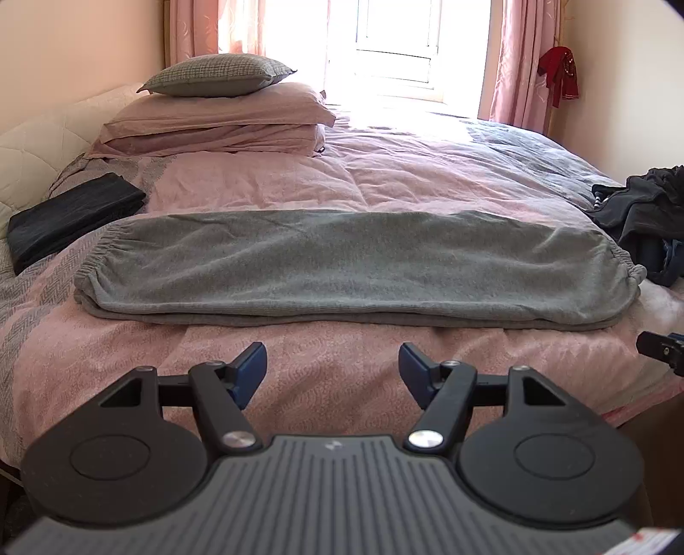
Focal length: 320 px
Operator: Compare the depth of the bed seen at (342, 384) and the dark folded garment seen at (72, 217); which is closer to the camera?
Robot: the bed
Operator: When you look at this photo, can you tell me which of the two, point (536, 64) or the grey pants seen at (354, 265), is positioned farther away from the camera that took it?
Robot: point (536, 64)
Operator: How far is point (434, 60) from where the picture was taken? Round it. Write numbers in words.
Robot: ninety-five inches
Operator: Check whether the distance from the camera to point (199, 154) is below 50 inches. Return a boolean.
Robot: true
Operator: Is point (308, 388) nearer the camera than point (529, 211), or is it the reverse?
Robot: point (308, 388)
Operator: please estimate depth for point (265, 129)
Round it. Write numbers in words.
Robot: thirty-four inches
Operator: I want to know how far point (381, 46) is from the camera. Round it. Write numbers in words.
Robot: ninety-two inches
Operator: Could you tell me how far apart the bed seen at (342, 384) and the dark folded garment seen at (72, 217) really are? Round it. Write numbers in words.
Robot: twenty-five inches
